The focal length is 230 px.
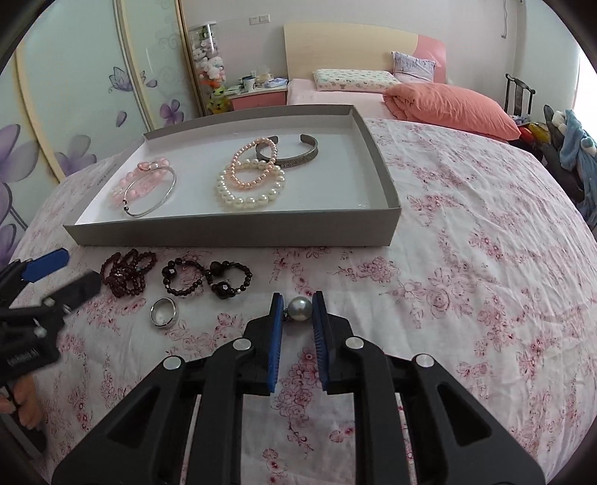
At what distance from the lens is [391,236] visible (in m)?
0.139

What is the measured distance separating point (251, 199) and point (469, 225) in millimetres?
185

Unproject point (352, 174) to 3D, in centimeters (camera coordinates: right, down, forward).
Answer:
(5.0, -6.3, 20.3)

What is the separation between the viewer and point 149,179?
0.742 feet

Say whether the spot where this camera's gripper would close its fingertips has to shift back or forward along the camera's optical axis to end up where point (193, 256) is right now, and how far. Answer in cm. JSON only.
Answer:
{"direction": "forward", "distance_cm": 2.7}

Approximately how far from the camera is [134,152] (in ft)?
0.869

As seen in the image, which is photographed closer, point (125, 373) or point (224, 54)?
point (125, 373)

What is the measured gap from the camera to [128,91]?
34.43 inches

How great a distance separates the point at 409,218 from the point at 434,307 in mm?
75

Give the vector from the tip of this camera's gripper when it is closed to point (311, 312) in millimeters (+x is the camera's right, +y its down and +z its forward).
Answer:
(6, 2, -9)

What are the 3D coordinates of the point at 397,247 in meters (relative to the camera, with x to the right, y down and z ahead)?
(0.068, 0.004, 0.149)

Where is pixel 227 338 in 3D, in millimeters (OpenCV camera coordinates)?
(-40, 54, 117)

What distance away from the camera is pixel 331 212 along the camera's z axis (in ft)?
0.411

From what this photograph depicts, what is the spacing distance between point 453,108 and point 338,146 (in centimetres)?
96.4

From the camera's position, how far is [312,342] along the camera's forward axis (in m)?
0.114

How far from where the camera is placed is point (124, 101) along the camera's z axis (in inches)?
34.25

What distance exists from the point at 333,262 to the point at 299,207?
0.056m

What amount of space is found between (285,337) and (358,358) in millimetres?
56

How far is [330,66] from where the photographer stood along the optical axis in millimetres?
1518

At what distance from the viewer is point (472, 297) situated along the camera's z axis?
4.62 inches

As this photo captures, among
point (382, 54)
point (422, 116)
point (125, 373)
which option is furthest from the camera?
point (382, 54)

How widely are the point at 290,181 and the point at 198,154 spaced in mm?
144

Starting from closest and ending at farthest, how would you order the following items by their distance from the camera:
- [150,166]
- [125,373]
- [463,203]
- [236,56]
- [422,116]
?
[125,373] < [463,203] < [150,166] < [422,116] < [236,56]

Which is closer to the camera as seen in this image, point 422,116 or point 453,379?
point 453,379

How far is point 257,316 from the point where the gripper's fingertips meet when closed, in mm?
26

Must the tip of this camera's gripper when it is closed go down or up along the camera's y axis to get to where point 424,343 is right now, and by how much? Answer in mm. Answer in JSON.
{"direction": "down", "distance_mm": 20}

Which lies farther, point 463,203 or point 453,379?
point 463,203
